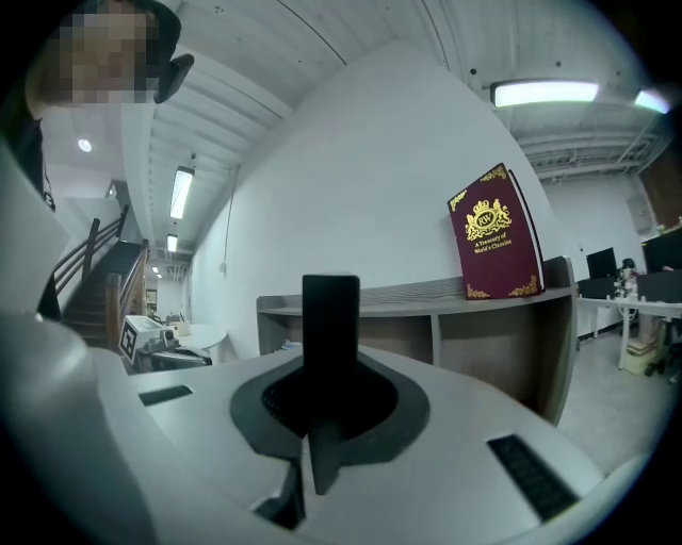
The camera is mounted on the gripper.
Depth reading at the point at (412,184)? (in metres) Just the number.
0.418

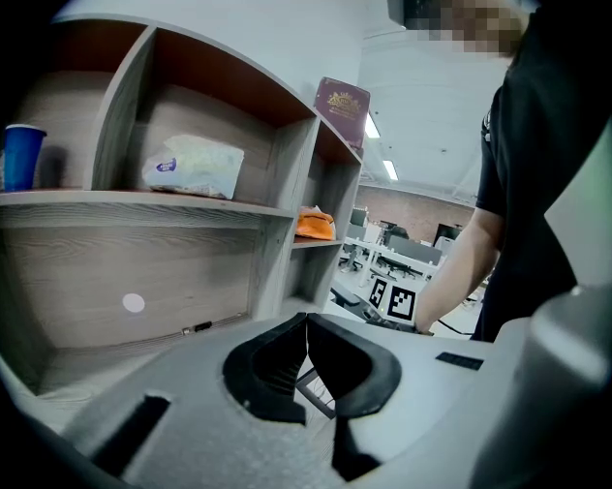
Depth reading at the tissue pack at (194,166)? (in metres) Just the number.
0.145

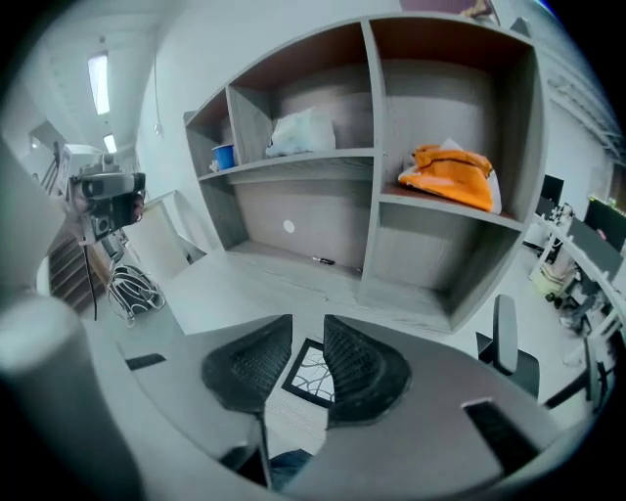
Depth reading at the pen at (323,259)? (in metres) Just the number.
0.522

